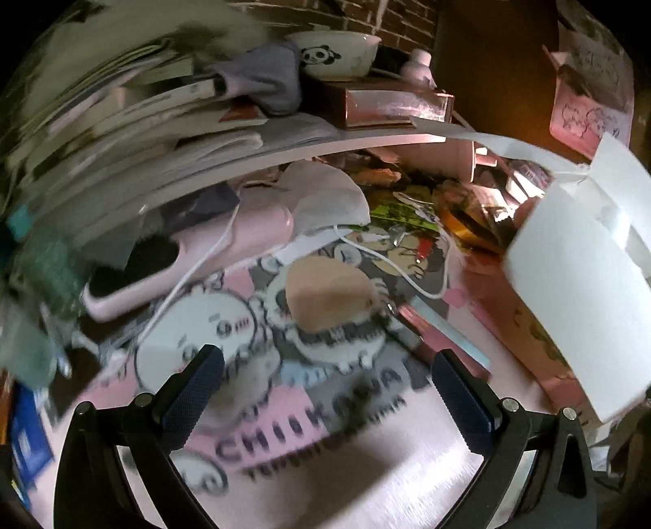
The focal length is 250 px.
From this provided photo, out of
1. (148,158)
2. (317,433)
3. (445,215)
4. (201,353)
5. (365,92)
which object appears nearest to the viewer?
(201,353)

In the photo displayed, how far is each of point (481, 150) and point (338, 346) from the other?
0.38 metres

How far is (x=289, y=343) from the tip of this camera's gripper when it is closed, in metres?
0.04

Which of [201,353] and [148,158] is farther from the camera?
[148,158]

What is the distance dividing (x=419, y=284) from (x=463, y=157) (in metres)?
0.23

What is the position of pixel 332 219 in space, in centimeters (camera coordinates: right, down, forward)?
(0.7, -5.9, 24.6)

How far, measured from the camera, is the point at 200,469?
9.4 centimetres

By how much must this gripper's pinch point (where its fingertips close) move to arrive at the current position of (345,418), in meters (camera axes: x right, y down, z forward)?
(0.012, 0.047, -0.002)

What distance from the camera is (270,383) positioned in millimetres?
140

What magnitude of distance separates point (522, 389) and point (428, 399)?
95mm

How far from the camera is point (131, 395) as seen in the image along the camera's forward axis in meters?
0.11

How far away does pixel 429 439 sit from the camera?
0.12m

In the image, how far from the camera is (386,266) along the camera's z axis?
0.22 meters

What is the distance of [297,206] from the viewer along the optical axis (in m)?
0.24

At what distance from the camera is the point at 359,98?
0.646 ft

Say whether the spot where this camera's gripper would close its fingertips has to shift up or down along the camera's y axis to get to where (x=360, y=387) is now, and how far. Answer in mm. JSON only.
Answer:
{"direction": "down", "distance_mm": 33}

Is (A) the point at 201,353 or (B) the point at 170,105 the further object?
(B) the point at 170,105

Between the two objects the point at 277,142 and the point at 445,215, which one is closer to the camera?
the point at 277,142

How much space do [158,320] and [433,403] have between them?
0.665ft

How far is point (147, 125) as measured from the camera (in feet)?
0.48

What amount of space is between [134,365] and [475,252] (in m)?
0.34

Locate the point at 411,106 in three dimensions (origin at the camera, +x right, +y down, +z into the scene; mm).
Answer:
(97, -193, 221)

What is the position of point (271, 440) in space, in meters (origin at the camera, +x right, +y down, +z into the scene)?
(-0.030, 0.090, 0.115)

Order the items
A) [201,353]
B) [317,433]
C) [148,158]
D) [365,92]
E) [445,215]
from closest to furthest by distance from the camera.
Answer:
[201,353]
[317,433]
[148,158]
[365,92]
[445,215]

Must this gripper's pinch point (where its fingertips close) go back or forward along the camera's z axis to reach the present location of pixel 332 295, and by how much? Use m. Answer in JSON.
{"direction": "forward", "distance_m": 0.060}

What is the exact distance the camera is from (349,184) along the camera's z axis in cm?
24.2

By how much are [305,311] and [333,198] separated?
0.12 metres
